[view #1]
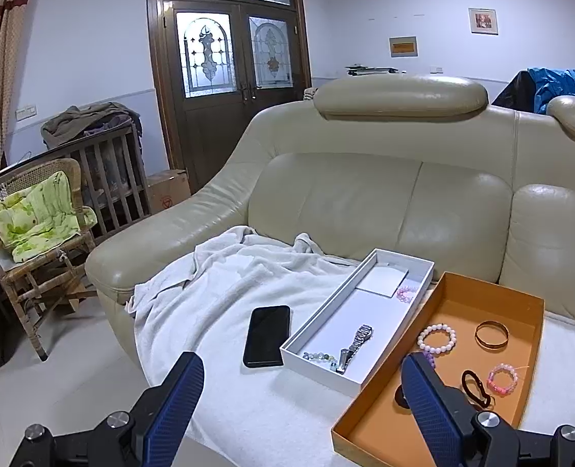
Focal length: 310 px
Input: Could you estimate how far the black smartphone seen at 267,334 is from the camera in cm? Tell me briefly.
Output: About 50.8 centimeters.
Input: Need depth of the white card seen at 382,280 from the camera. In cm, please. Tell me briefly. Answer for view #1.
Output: Roughly 59.9 centimeters.
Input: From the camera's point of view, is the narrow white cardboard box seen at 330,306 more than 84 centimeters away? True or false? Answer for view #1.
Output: false
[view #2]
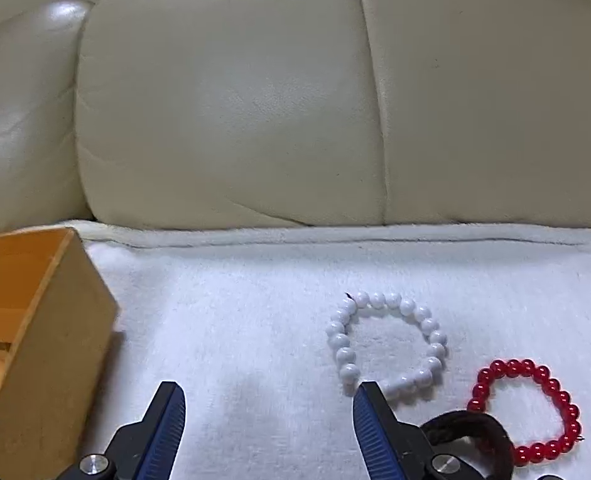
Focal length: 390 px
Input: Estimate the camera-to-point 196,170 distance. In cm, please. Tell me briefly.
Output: Maybe 26.1 centimeters.
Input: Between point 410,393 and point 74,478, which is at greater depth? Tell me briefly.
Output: Probably point 410,393.
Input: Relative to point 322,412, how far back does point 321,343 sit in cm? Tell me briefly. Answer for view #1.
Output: Depth difference is 10.5 centimeters.
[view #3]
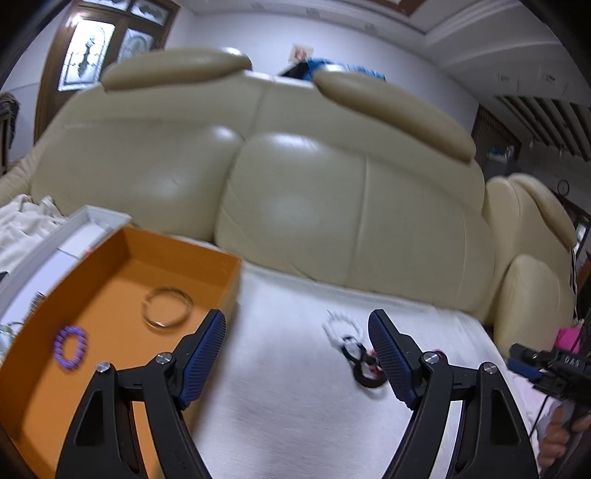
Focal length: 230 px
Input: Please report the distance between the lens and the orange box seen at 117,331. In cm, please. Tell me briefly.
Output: About 18.4 centimeters.
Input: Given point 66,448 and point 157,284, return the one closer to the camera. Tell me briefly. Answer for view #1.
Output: That's point 66,448.
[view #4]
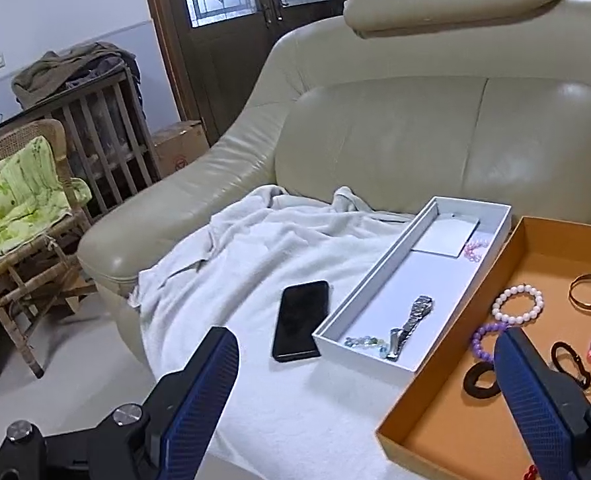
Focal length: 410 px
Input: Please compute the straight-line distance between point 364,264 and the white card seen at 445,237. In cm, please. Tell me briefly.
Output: It comes to 13.2 centimeters.
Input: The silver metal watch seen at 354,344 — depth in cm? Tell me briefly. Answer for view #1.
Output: The silver metal watch seen at 354,344 sits about 45.5 centimeters away.
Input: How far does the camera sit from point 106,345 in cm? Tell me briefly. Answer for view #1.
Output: Its depth is about 110.8 centimeters.
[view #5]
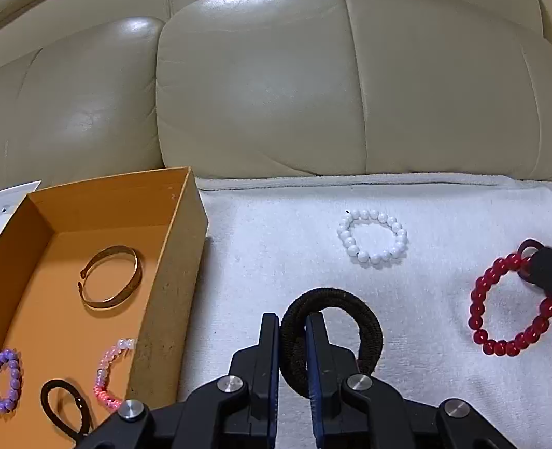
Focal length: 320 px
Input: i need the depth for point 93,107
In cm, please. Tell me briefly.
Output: 34.6 centimeters, roughly.
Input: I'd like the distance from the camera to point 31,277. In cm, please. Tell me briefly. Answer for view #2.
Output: Its depth is about 17.9 centimeters.
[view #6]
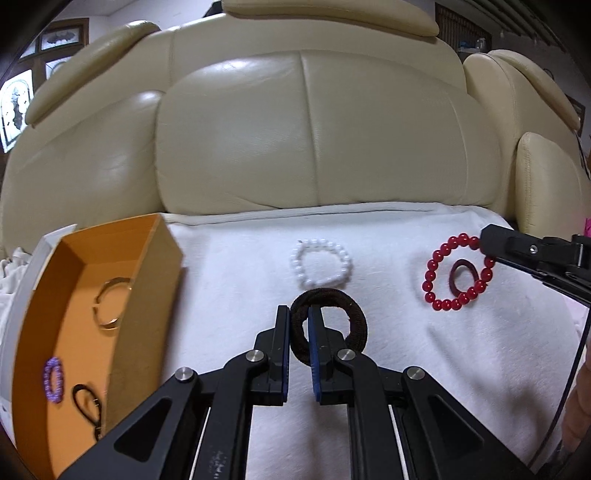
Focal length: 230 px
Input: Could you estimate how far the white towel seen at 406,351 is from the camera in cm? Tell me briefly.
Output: Close to 15.9 centimeters.
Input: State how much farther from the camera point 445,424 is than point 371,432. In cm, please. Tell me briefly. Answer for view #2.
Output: 4.6 centimeters farther.
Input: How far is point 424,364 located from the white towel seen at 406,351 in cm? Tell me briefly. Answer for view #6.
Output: Approximately 2.1 centimeters.
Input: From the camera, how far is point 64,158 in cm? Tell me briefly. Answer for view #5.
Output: Approximately 34.4 centimeters.
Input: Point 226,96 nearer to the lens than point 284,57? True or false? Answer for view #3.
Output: true
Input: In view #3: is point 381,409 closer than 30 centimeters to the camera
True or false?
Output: true
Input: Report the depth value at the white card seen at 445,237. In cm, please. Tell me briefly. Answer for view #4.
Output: Depth: 59.0 centimeters.
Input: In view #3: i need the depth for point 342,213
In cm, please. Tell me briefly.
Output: The depth is 36.6 centimeters.
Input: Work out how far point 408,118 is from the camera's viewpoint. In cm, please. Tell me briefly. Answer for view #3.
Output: It's about 43.5 centimeters away.
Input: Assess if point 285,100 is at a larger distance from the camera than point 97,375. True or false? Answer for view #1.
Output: true
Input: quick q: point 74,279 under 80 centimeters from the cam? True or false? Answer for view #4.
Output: false
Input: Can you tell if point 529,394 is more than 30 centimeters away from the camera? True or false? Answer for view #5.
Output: false
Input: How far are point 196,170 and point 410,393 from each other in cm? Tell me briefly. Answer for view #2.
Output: Approximately 19.7 centimeters.
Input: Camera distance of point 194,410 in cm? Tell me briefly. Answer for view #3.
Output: I'd estimate 15.5 centimeters.
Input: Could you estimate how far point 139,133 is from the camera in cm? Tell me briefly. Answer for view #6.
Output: The camera is 27.3 centimeters from point 139,133.
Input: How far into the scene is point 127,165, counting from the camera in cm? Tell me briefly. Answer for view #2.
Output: Around 27.2 centimeters.
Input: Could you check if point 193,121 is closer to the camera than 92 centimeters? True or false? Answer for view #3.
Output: true
